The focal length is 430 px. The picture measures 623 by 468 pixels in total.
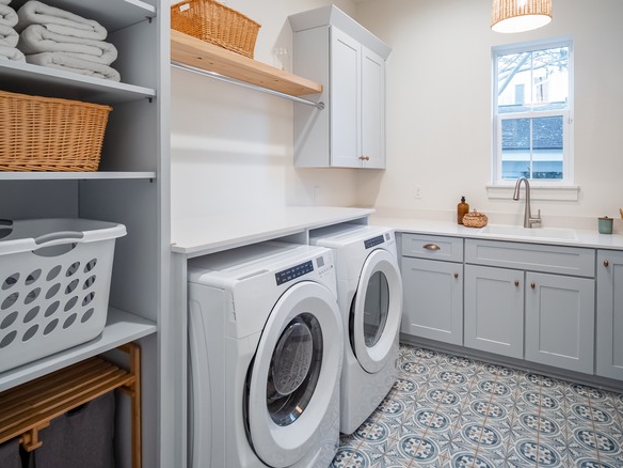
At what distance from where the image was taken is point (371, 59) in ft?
11.1

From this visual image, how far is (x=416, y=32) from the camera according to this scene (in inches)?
139

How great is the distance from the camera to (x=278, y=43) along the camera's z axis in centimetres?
287

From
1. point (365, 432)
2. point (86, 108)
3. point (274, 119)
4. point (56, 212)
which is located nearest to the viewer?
point (86, 108)

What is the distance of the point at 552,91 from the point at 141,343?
319 centimetres

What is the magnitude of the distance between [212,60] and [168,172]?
0.94 meters

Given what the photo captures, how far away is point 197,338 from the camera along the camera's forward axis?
55.2 inches

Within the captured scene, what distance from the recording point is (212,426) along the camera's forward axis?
1391mm

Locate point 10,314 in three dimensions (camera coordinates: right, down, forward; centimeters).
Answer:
(-72, 19, 104)

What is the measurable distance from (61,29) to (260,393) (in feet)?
3.94

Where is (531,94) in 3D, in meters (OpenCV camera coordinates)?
(1.64, -1.04, 3.22)

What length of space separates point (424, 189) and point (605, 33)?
158 cm

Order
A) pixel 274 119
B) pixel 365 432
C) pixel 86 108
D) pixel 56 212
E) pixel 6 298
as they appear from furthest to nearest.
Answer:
pixel 274 119, pixel 365 432, pixel 56 212, pixel 86 108, pixel 6 298

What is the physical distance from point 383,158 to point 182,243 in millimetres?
2542

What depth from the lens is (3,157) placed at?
105 cm

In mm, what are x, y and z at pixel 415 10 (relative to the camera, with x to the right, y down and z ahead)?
(847, -1818, 3521)

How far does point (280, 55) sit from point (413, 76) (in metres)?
1.26

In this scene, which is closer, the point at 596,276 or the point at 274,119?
the point at 596,276

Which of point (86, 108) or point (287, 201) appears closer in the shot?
point (86, 108)

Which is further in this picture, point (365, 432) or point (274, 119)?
point (274, 119)

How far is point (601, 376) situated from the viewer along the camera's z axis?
2.47 metres

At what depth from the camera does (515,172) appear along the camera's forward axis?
130 inches

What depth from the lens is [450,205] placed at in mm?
3469
